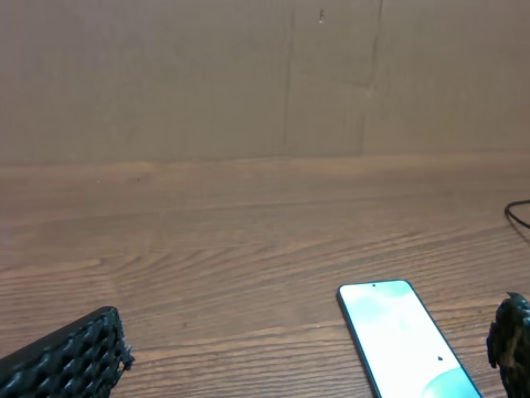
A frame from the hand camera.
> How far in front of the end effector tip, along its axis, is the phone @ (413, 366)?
122 mm
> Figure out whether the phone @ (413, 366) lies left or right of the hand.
right
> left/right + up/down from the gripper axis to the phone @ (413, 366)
right by 90 mm; down by 166 mm
